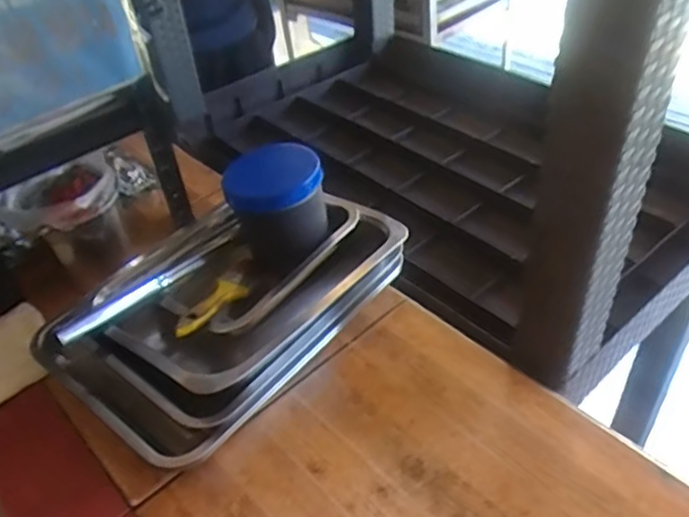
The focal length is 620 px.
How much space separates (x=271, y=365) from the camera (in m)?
0.65

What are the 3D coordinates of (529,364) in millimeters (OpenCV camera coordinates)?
(206, 118, 688)

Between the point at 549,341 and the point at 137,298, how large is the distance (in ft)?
1.51

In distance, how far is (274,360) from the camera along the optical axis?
64.8 cm

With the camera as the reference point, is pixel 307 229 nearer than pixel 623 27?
No

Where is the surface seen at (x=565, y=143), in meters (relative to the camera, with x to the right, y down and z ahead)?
(0.185, -0.096, 0.516)

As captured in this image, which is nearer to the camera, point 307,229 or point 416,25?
point 307,229

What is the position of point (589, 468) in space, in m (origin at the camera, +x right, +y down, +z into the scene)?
(0.239, 0.205, 0.602)

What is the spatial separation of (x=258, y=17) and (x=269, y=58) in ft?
0.46

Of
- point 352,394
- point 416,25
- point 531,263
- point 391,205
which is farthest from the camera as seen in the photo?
point 416,25

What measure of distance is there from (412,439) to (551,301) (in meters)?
0.20

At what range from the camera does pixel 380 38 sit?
139.7 cm

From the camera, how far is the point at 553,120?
0.51 metres

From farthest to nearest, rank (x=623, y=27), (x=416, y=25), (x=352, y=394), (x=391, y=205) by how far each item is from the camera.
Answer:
(x=416, y=25) → (x=391, y=205) → (x=352, y=394) → (x=623, y=27)

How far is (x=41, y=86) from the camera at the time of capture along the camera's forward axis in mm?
688

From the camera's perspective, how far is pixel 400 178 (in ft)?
3.58

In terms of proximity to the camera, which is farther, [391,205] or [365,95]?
[365,95]

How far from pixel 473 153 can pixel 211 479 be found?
70.5cm

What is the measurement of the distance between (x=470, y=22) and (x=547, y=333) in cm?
117.3

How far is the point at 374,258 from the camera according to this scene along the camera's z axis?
72.6cm

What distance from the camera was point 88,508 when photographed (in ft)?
2.00

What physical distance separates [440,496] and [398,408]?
0.362 feet

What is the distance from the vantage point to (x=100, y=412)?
2.272ft
